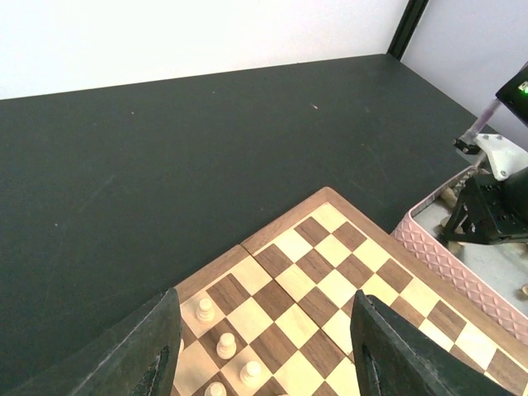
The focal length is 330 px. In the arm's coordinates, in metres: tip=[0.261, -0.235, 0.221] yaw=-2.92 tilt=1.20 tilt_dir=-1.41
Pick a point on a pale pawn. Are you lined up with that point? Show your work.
Pale pawn: pixel (226, 346)
Spot straight below the gripper: below the picture
Offset right in the picture ~ -0.005 m
Offset up in the picture ~ 0.046 m
Picture right, in the arm's axes = (cos(yaw), sin(yaw)) = (cos(-2.92), sin(-2.92)) = (-0.976, -0.220)
Picture up, in the arm's axes = (-sin(yaw), cos(yaw)) = (0.220, -0.976)
Move = offset right * picture right + offset up * picture up = -0.005 * (-0.976, -0.220) + 0.046 * (0.220, -0.976) = (0.015, -0.044) m
New position = tip + move = (0.261, -0.235) + (0.015, -0.044) = (0.276, -0.279) m
Length of the move = sqrt(0.015**2 + (-0.044)**2) = 0.046 m
Lined up (within 0.02 m)? 0.046 >= 0.02, so no
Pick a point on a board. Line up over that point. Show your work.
Board: pixel (281, 290)
Spot straight below the gripper: below the picture
Offset right in the picture ~ 0.043 m
Offset up in the picture ~ 0.105 m
Picture right, in the arm's axes = (cos(yaw), sin(yaw)) = (cos(-2.92), sin(-2.92)) = (-0.976, -0.220)
Picture up, in the arm's axes = (-sin(yaw), cos(yaw)) = (0.220, -0.976)
Move = offset right * picture right + offset up * picture up = 0.043 * (-0.976, -0.220) + 0.105 * (0.220, -0.976) = (-0.019, -0.112) m
New position = tip + move = (0.261, -0.235) + (-0.019, -0.112) = (0.242, -0.347) m
Length of the move = sqrt((-0.019)**2 + (-0.112)**2) = 0.114 m
Already lined up (within 0.02 m)? 0.114 >= 0.02, so no
